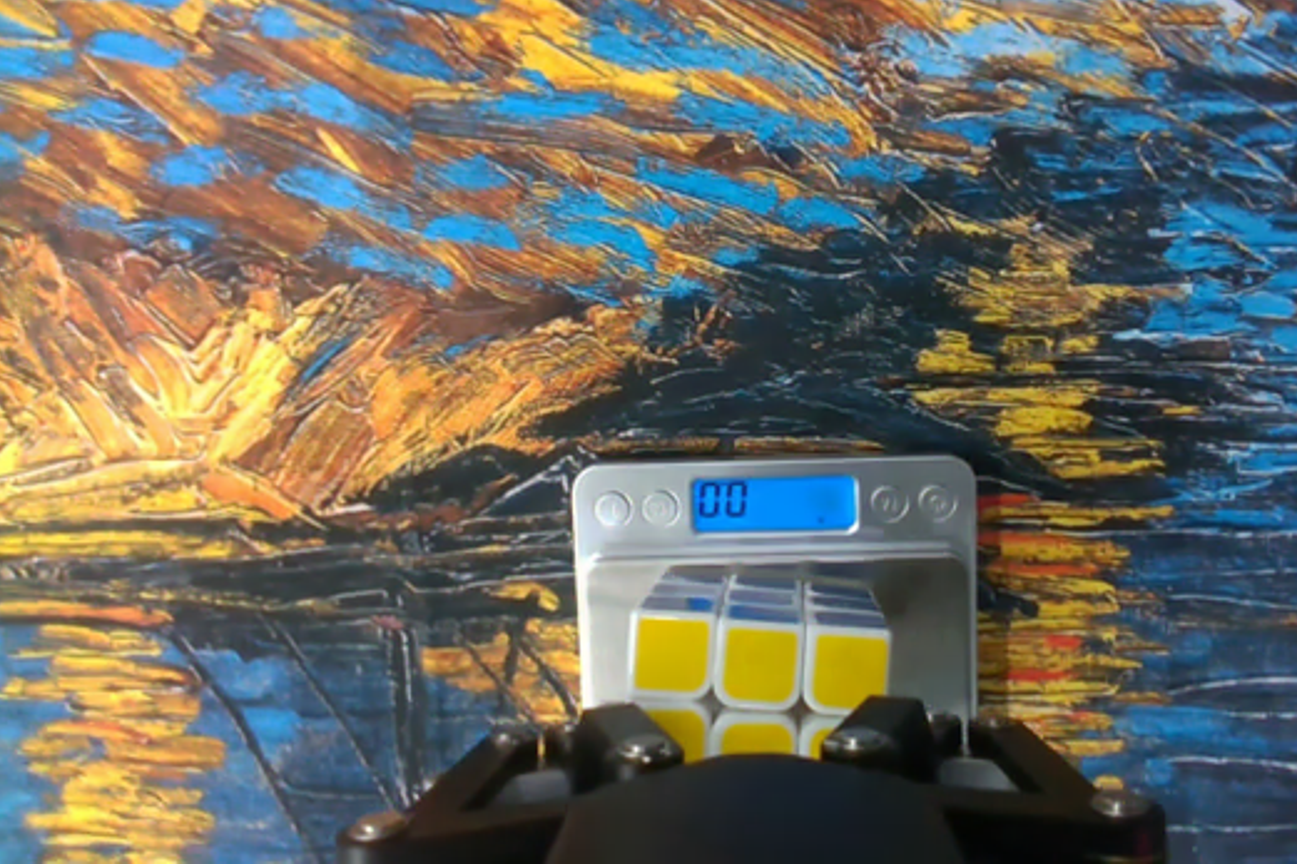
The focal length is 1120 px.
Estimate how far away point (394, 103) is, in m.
0.287
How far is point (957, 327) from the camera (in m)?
0.295
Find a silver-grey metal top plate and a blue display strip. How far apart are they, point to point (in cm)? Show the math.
Silver-grey metal top plate: pixel (621, 546), depth ≈ 29.4 cm
Blue display strip: pixel (772, 501), depth ≈ 29.3 cm
Gap in the image plane ≈ 4.2 cm
Depth gap = 29.4 - 29.3 = 0.1 cm
Distance = √(gap in the image plane² + depth gap²) = √(4.2² + 0.1²) = 4.2 cm
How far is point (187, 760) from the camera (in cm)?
31.5
